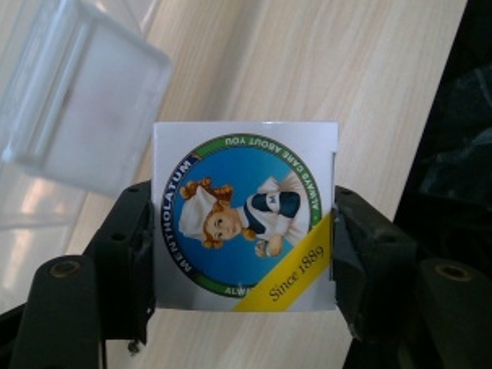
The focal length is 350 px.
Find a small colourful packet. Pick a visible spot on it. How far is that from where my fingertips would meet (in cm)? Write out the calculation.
Where the fingertips would meet: pixel (236, 215), depth ≈ 11.4 cm
Small colourful packet: pixel (242, 179), depth ≈ 8.8 cm
Ahead = object depth − fingertip depth = 8.8 − 11.4 = -2.6 cm
Right of the fingertips ≈ -0.1 cm
Down from the fingertips ≈ -1.1 cm
Total distance = √(ahead² + right² + down²) = √((-2.6)² + (-0.1)² + (-1.1)²) = 2.8 cm
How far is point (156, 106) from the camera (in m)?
0.16
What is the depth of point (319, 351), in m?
0.20
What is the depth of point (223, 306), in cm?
9.0
